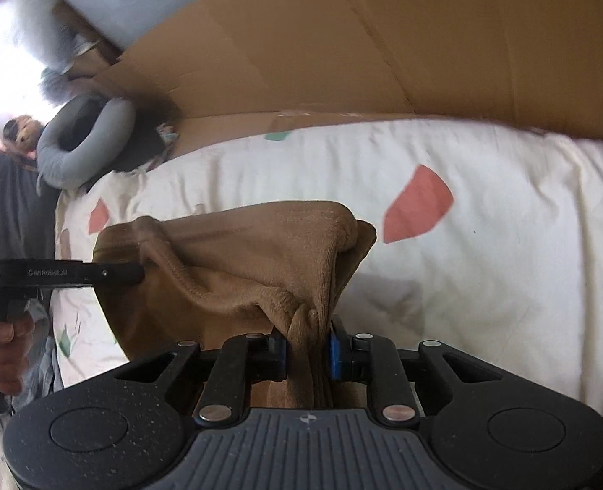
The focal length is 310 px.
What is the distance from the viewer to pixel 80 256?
0.544 m

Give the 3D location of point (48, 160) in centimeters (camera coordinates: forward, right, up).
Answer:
(53.3, -60.0, 19.9)

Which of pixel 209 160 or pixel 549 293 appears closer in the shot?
pixel 549 293

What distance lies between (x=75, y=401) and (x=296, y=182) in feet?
1.043

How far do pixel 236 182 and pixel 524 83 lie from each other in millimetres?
358

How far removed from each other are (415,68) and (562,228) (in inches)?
8.40

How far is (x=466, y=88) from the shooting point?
0.259 metres

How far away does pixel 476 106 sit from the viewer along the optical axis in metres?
0.272

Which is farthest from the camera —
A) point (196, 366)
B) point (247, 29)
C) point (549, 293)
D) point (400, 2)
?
point (247, 29)

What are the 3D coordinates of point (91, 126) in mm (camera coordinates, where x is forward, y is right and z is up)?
(588, -510, 287)

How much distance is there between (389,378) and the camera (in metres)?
0.070

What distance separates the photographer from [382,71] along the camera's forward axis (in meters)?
0.297

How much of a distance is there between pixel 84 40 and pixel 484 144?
0.769 meters

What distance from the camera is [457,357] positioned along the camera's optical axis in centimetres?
7.7

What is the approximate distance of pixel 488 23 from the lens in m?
0.175

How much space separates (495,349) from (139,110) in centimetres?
79.6

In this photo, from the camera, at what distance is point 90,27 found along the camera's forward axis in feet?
1.430

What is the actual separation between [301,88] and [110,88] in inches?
20.32

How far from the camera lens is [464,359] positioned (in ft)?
0.247

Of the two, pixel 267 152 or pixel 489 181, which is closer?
pixel 489 181

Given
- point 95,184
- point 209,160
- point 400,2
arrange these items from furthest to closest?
point 95,184, point 209,160, point 400,2

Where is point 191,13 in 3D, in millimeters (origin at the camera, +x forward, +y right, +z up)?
(320, -153, 318)

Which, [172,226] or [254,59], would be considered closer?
[172,226]
